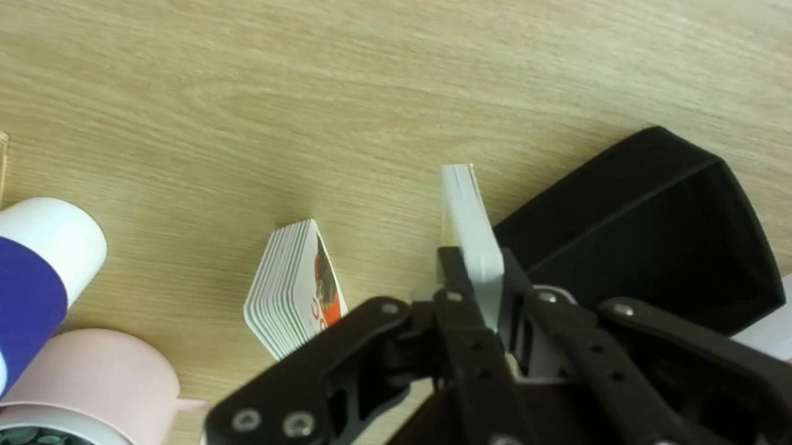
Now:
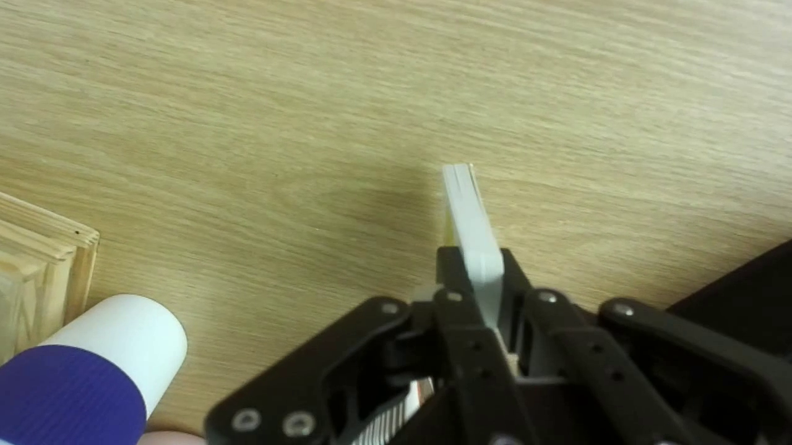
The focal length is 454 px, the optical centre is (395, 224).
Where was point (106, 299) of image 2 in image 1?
[20, 202]
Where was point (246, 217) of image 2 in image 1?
[153, 120]
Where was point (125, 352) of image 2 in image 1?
[41, 241]
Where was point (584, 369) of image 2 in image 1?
on the gripper
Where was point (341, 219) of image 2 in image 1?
[243, 122]
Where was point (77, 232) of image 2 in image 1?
out of view
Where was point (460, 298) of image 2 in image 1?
on the gripper
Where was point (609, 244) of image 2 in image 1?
[478, 145]
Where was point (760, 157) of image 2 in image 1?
[594, 68]
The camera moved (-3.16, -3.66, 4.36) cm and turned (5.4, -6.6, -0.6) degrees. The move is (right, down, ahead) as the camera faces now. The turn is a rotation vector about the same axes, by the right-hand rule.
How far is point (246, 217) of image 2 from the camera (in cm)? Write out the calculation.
Same point in image 1: (153, 120)
Lens distortion: small
Corrected for the turn = (153, 120) rotated by (-5.4, 6.6, 0.6) degrees = (221, 166)
Parallax in y = 166 - 217 = -51 px
Pixels from centre = 166 - 224 = -58 px
Depth = (focal length * move down - pixels from centre * move ahead) / parallax = (454 * (-3.66) - (-58) * 4.36) / (-51) = (-1661.64 - (-252.88)) / (-51) = -1408.76 / (-51) = 27.6 cm
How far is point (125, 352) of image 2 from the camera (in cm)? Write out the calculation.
Same point in image 1: (41, 241)
Lens distortion: small
Corrected for the turn = (41, 241) rotated by (-5.4, 6.6, 0.6) degrees = (116, 278)
Parallax in y = 278 - 352 = -74 px
Pixels from centre = 278 - 224 = 54 px
Depth = (focal length * move down - pixels from centre * move ahead) / parallax = (454 * (-3.66) - 54 * 4.36) / (-74) = (-1661.64 - 235.44) / (-74) = -1897.08 / (-74) = 25.6 cm
